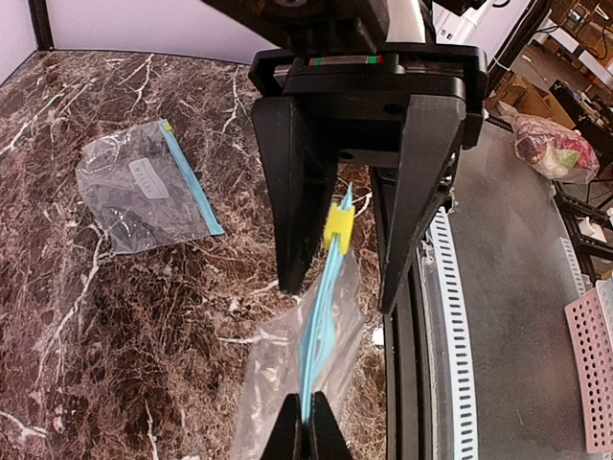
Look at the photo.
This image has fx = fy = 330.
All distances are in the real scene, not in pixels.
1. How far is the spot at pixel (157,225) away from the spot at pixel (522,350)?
Somewhere around 514 millimeters.
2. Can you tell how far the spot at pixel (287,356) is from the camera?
313 millimeters.
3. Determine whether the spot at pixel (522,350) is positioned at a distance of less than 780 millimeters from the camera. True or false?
True
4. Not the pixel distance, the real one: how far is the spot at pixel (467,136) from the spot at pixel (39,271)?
About 408 millimeters apart.
